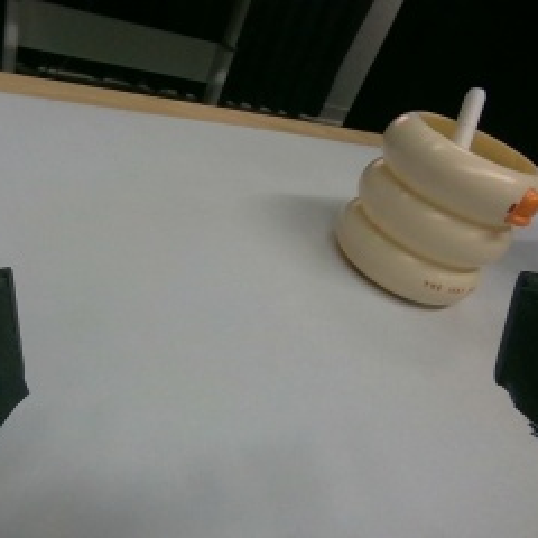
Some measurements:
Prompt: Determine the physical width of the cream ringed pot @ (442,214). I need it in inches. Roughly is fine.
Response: Close to 4 inches.

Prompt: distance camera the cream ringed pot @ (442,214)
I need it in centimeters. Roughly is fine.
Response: I'd say 28 centimeters.

